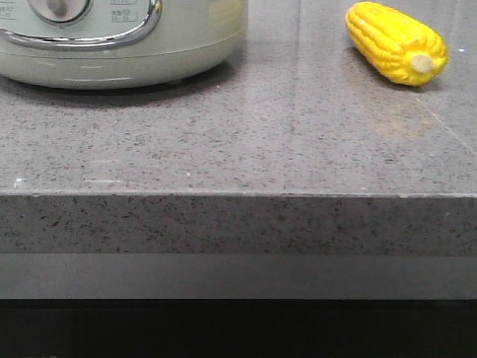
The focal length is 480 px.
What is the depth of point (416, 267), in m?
0.29
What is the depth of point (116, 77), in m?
0.34
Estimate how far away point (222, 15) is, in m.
0.37
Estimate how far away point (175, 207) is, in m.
0.26
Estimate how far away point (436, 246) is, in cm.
26.2
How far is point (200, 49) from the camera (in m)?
0.36
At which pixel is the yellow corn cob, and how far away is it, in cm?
(401, 48), 36.5 cm
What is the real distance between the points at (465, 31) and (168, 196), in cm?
79.8
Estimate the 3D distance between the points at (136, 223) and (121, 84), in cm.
12.1
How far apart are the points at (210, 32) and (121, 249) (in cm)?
17.3
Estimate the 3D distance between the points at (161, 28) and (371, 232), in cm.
18.8
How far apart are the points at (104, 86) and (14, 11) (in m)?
0.08
